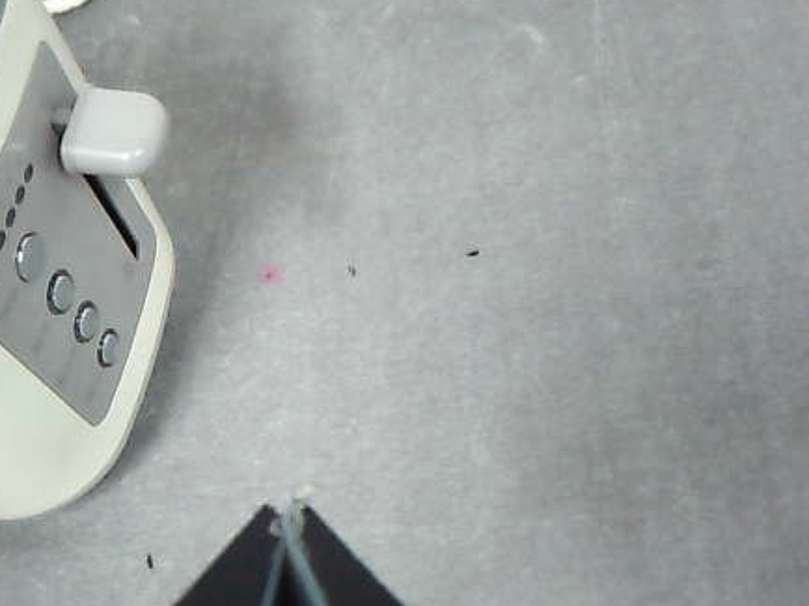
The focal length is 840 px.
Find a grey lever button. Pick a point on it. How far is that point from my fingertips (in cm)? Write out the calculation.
Where the fingertips would meet: at (299, 521), depth: about 13.4 cm
Grey lever button: at (114, 133), depth: about 24.5 cm
Forward = object depth - fingertip depth = 24.5 - 13.4 = 11.1 cm
Right of the fingertips: about -5.4 cm
Down from the fingertips: about -9.2 cm
Distance = sqrt(forward^2 + right^2 + down^2) = sqrt(11.1^2 + (-5.4)^2 + (-9.2)^2) = 15.4 cm
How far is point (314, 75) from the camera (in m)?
0.412
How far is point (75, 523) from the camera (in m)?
0.340
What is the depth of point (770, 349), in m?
0.325
